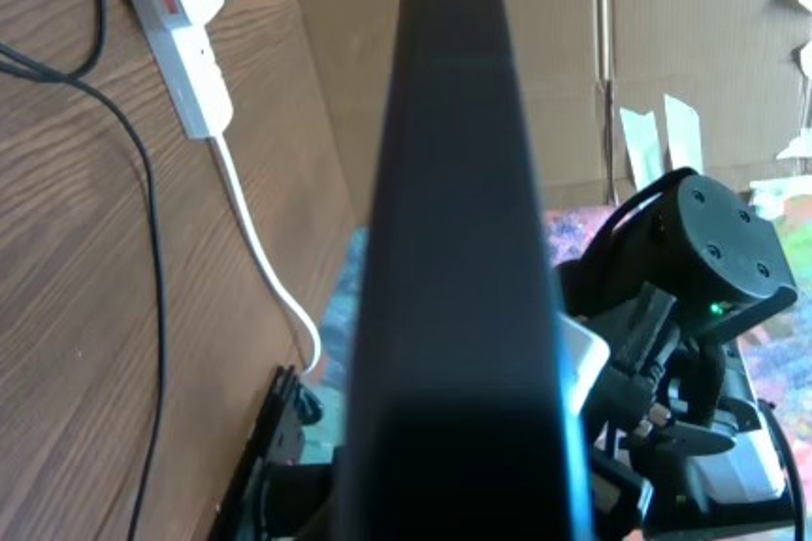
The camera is thirty centimetres above the table.
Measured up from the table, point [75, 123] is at zero centimetres.
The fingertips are twenty-nine centimetres off the table.
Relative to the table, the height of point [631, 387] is thirty-three centimetres.
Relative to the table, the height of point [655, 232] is thirty-five centimetres.
